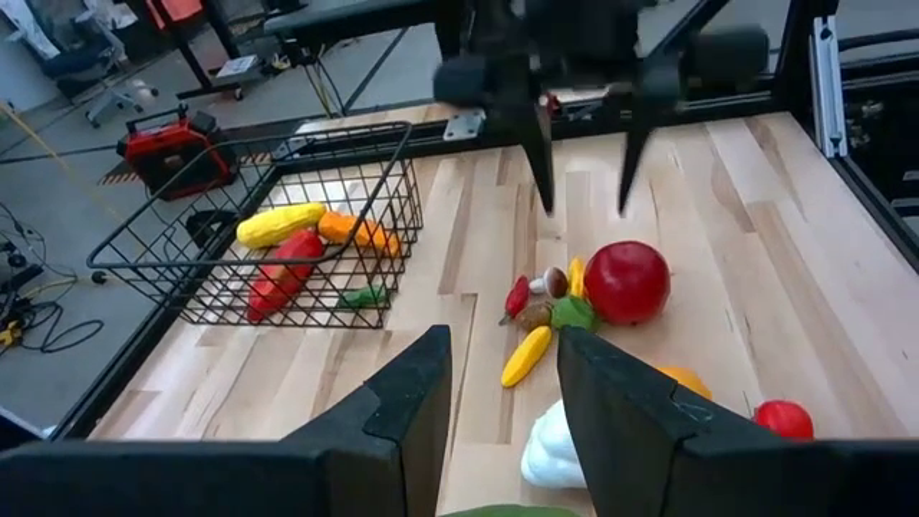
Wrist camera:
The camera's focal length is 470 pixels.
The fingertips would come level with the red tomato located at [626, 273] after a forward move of 25 cm.
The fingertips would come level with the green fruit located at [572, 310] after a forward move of 26 cm.
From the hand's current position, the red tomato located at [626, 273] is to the right.
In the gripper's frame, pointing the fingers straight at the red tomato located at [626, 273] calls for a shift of 12 cm to the right and 8 cm down.
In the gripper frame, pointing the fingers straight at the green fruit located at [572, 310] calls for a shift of 8 cm to the right and 12 cm down.
